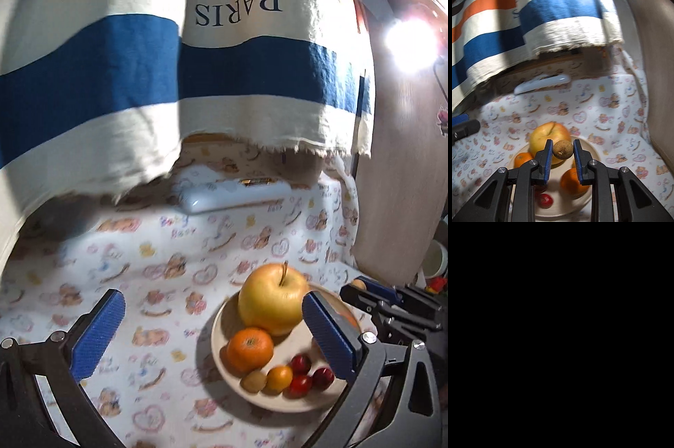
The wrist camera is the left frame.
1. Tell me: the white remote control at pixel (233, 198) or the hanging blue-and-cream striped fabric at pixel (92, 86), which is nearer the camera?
The hanging blue-and-cream striped fabric
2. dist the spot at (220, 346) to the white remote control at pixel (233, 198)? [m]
~0.169 m
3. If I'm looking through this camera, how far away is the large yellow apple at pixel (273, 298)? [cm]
~21.3 cm
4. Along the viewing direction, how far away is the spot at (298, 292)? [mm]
~220 mm
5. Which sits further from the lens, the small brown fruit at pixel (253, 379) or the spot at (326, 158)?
The spot at (326, 158)
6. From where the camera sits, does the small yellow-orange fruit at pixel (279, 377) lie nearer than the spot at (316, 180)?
Yes
